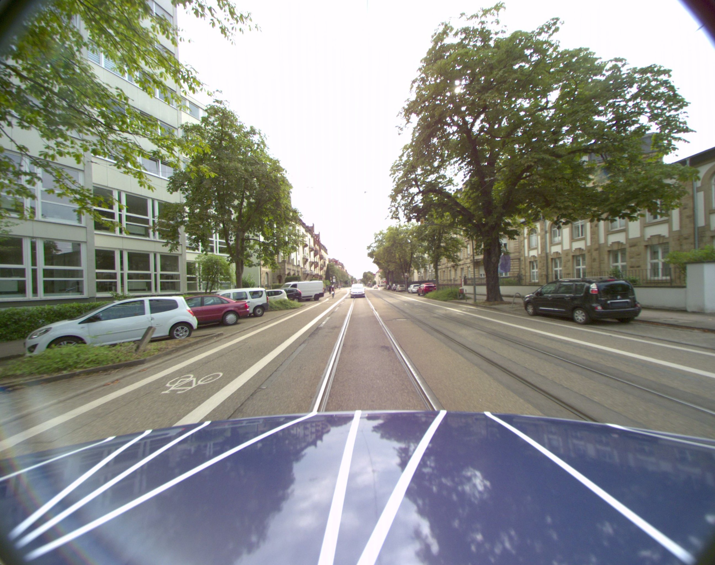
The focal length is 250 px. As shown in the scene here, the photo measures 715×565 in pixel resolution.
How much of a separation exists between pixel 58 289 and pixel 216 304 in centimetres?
1098

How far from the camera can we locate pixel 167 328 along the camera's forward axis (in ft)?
25.3

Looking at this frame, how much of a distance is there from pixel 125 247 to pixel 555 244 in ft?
113

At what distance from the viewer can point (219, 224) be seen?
42.0 ft

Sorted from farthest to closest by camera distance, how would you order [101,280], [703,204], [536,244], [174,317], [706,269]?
[536,244], [101,280], [703,204], [706,269], [174,317]

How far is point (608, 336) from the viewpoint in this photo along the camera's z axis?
7.35 metres

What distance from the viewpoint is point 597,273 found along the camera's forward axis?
64.6 ft

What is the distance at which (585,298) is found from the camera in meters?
8.81

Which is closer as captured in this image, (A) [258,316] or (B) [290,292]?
(A) [258,316]

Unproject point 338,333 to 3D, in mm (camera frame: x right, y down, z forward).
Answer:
(-705, 1697, 8776)

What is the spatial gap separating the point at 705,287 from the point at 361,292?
25.4 m

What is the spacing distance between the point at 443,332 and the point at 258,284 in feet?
98.2

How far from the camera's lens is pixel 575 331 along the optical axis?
816 centimetres

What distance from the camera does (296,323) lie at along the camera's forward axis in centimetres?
1174

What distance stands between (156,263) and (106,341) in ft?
43.6

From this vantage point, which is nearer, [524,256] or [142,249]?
[142,249]

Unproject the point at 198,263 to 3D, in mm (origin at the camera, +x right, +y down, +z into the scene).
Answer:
(-13792, -1881, 21611)

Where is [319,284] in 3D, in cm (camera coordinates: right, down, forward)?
(-444, -9, 2851)

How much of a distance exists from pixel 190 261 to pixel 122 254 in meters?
7.42

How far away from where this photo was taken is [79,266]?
13.3 metres

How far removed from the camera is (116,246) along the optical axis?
15427mm

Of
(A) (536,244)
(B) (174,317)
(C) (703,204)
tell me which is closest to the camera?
(B) (174,317)

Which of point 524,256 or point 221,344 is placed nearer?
point 221,344
